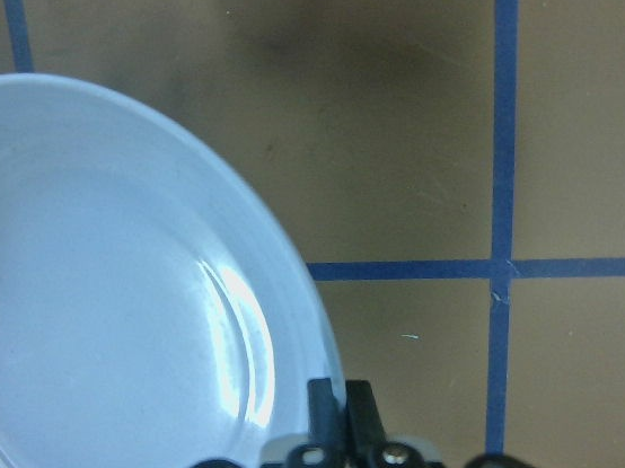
**Question:** Judge whether the light blue plate seen at 84,315 lies more than 20 inches away from the camera. (yes/no)
**Answer:** No.

**Question:** Quick one: depth of the spot at pixel 234,355 in inches?
**Answer:** 8.0 inches.

**Question:** how far away is the spot at pixel 326,256 from the camera in this shot
(Unit: inches)
**Answer:** 10.9 inches.

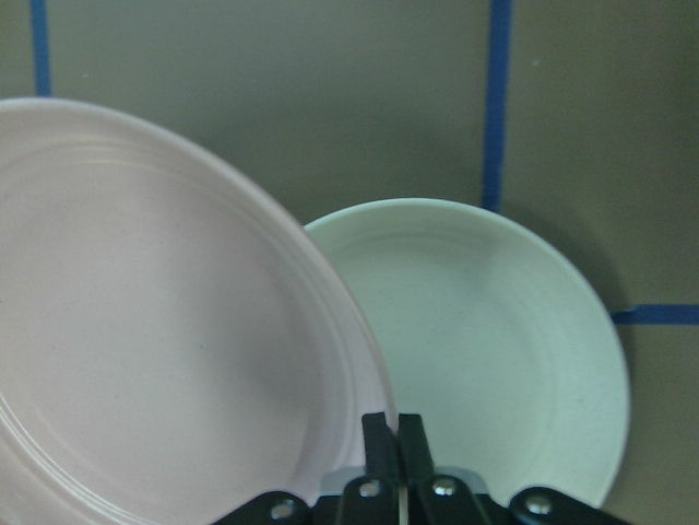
**Question:** Judge whether the pale pink plate seen at 165,350 lies more than 10 inches away from the camera. (yes/no)
**Answer:** No.

**Question:** Quick one: depth of the spot at pixel 604,46 in inches?
**Answer:** 9.3 inches.

**Question:** how far away is the cream-white plate seen at 492,340 from the camera in this shot
(Unit: inches)
**Answer:** 10.0 inches.

